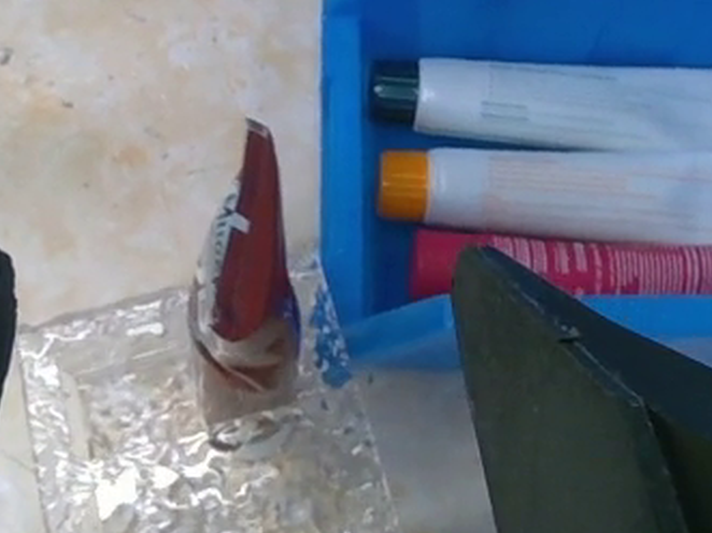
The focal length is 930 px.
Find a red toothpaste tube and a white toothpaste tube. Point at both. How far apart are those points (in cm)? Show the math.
Red toothpaste tube: pixel (594, 269), depth ≈ 34.3 cm
White toothpaste tube: pixel (519, 104), depth ≈ 37.4 cm
Difference in the image plane ≈ 6.5 cm
Depth difference = 37.4 - 34.3 = 3.1 cm
Total distance = sqrt(difference in the image plane^2 + depth difference^2) = sqrt(6.5^2 + 3.1^2) = 7.2 cm
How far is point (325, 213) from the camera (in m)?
0.338
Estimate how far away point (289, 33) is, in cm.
43.1
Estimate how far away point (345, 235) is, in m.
0.328
